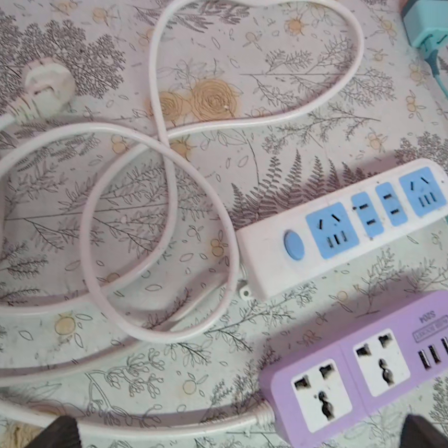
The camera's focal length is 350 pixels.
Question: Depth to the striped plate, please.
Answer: I can't tell, because I don't see any striped plate.

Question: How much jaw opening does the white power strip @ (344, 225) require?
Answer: Best guess: 50 mm.

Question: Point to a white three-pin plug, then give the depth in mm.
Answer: (43, 87), 243 mm

